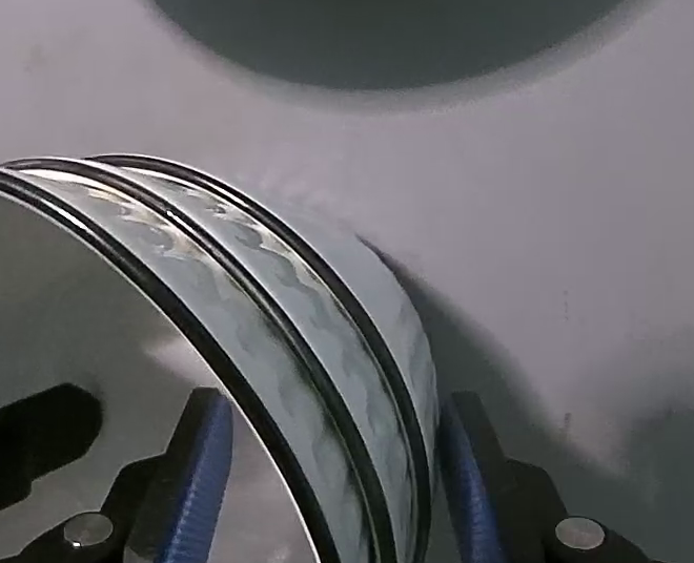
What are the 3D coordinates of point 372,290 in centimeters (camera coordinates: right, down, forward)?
(0.5, 0.2, 12.6)

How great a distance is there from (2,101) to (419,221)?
0.138m

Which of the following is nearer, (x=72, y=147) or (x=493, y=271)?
(x=493, y=271)

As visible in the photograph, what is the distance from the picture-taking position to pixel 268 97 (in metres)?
0.150

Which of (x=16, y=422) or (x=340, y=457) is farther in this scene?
(x=16, y=422)

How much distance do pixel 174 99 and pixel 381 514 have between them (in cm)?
11.5

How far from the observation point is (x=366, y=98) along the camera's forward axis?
0.142 meters

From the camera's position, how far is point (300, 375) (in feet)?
0.308

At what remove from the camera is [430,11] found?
134mm

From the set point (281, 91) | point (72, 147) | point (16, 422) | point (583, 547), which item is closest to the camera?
point (583, 547)

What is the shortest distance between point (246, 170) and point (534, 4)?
0.077 m

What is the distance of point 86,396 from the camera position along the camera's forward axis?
6.14 inches

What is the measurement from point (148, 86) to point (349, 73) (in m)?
0.056

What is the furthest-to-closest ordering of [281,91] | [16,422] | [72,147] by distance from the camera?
[72,147], [281,91], [16,422]

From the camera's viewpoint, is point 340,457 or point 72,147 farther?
point 72,147

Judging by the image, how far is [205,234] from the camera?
0.099 metres

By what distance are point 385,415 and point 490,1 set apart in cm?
8.8

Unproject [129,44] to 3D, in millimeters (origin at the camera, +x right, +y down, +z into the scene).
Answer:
(-59, -64, 162)

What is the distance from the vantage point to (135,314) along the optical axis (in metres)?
0.157

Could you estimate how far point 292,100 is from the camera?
0.148m

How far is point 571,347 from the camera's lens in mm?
136

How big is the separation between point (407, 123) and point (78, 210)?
78mm

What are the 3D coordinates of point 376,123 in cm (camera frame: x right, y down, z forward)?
(0.7, -3.5, 14.3)
